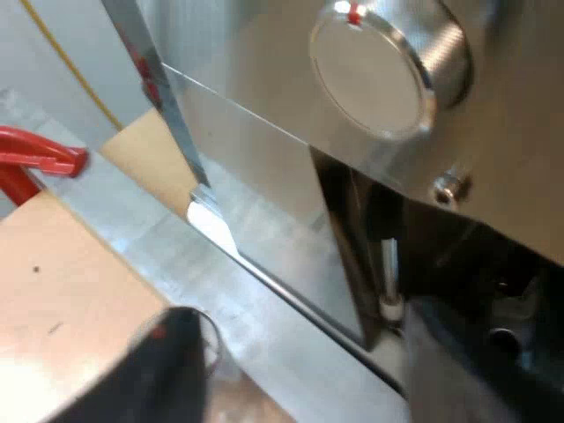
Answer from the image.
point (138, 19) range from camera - 233 mm.
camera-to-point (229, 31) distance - 184 mm.
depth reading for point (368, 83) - 135 mm.
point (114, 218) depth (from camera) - 412 mm.
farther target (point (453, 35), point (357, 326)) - Point (357, 326).
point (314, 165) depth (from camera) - 209 mm.
